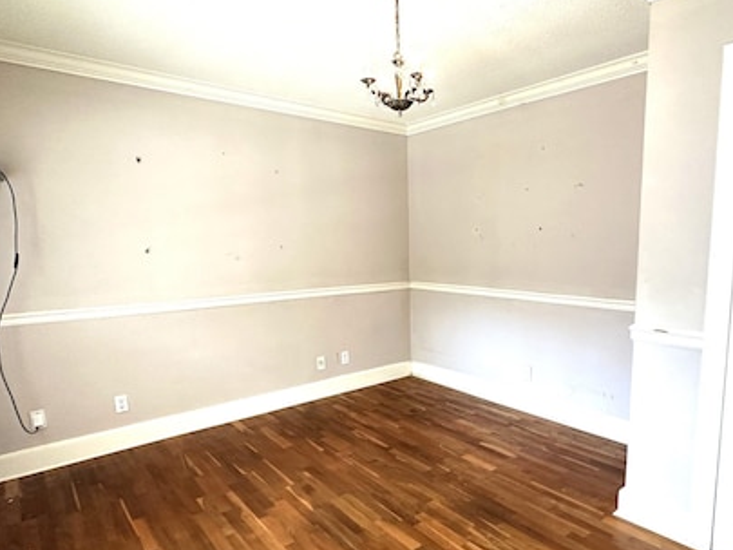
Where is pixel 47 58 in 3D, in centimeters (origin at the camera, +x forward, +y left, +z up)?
(317, 186, 127)

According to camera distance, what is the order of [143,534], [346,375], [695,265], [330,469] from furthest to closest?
[346,375]
[330,469]
[143,534]
[695,265]

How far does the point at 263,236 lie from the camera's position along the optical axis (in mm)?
3999

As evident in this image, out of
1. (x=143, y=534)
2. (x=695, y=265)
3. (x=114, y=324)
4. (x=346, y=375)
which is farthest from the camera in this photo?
(x=346, y=375)

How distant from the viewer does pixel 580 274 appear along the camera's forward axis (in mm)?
3248

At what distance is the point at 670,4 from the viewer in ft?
6.50

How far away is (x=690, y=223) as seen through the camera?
1918 millimetres

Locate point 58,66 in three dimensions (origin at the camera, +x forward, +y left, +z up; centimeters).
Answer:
(322, 183, 125)

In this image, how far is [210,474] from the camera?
2.93 meters

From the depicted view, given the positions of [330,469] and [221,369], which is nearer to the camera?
[330,469]

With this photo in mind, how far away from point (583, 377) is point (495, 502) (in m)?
1.33

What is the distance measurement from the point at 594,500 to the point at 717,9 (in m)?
2.41

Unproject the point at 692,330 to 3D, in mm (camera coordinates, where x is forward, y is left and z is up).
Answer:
(1916, -1498, -256)

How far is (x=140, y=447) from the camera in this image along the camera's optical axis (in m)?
3.41

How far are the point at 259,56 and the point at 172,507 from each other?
107 inches

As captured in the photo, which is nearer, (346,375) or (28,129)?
(28,129)

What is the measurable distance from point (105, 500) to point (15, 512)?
0.42 meters

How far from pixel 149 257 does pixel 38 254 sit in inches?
23.7

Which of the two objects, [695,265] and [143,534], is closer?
[695,265]

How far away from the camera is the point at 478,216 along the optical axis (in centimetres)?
407

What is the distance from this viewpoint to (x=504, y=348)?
386cm

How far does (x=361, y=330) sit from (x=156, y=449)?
1.97 meters

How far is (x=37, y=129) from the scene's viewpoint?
3.18 meters
